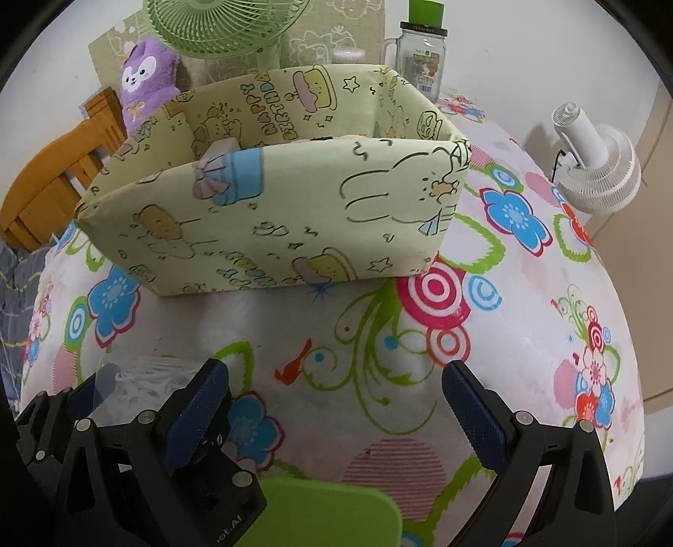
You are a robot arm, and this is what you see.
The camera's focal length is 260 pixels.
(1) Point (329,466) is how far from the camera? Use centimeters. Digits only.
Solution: 11.2
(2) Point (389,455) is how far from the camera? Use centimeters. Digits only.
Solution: 11.4
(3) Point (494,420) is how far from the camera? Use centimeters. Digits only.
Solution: 6.3
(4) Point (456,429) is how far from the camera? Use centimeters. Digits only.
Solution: 11.7
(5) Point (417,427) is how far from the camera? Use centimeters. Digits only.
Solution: 12.0
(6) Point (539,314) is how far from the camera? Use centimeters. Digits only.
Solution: 14.6
